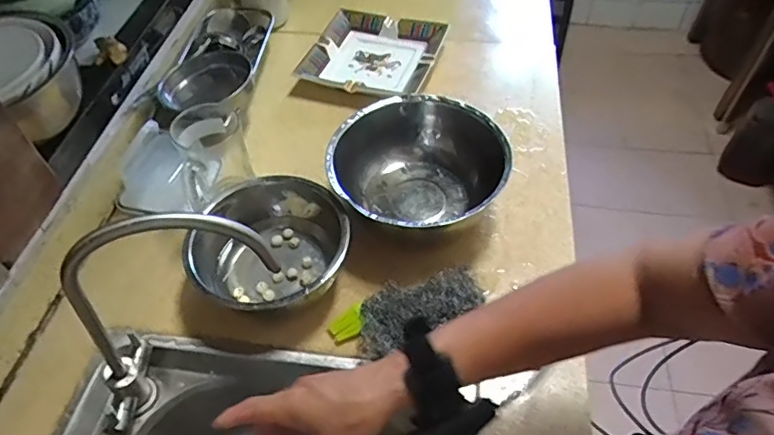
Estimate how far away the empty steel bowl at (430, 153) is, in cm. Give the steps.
Opposite edges: (324, 162), (513, 162)
Real span ≈ 22.7 cm
Span in pixels = 513 - 324 = 189 px
Focal length ≈ 520 px
Depth = focal length * real span / span in pixels = 520 * 22.7 / 189 = 62.5 cm
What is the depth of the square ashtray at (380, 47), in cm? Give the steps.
Opposite edges: (294, 74), (448, 26)
Real span ≈ 25.3 cm
Span in pixels = sqrt((448 - 294)^2 + (74 - 26)^2) = 161 px
Depth = focal length * real span / span in pixels = 520 * 25.3 / 161 = 81.7 cm
